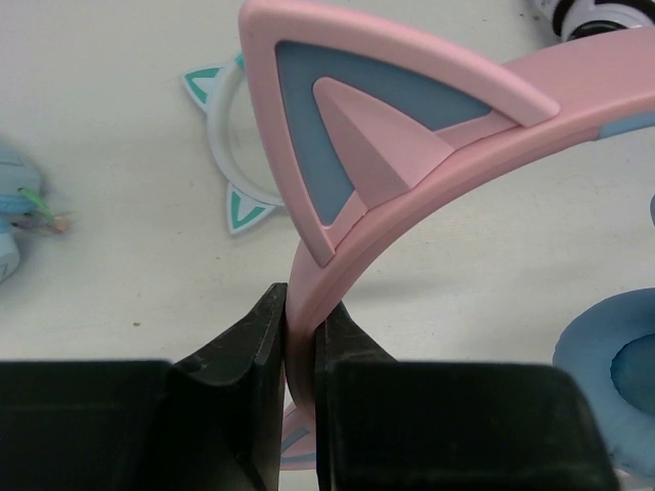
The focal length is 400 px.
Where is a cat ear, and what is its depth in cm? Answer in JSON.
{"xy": [199, 81], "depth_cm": 39.6}
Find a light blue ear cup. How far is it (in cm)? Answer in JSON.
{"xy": [18, 174], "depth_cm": 36.8}
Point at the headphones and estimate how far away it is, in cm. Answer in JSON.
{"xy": [576, 19], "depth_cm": 36.9}
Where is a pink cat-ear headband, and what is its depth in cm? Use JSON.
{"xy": [385, 120], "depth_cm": 7.1}
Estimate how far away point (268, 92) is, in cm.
6.6
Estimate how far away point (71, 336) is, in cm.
40.5
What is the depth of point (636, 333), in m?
0.163
